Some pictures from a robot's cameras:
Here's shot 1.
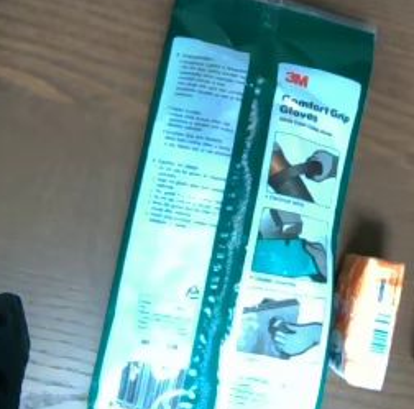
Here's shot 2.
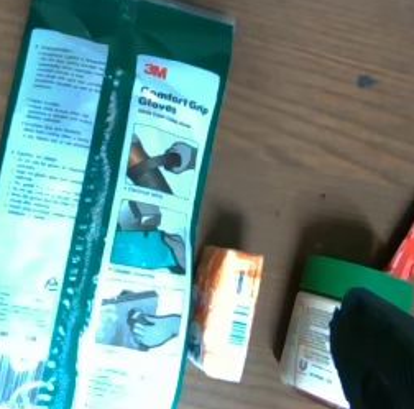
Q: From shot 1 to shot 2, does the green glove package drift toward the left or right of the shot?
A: left
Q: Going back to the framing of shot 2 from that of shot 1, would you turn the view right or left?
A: right
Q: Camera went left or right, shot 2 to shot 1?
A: left
